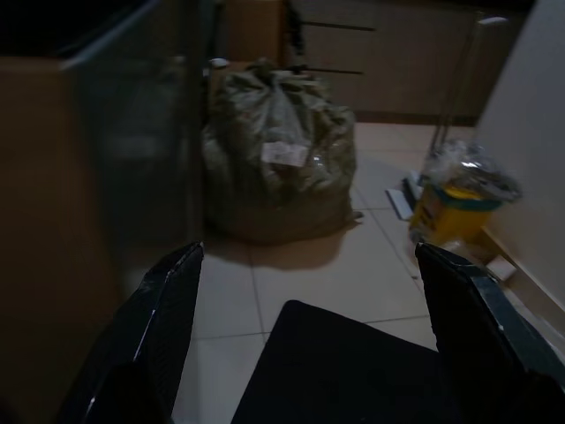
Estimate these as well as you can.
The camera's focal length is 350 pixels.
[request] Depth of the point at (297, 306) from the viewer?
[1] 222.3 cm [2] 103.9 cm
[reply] 2
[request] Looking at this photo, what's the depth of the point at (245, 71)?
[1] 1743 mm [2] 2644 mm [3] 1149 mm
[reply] 3
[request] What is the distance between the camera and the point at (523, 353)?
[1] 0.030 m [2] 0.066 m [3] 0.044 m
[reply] 2
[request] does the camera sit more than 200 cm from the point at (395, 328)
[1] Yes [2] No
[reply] 2
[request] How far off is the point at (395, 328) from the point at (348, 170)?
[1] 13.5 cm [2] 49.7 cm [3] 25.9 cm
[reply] 2
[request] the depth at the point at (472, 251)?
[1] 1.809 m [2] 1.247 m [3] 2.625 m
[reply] 2
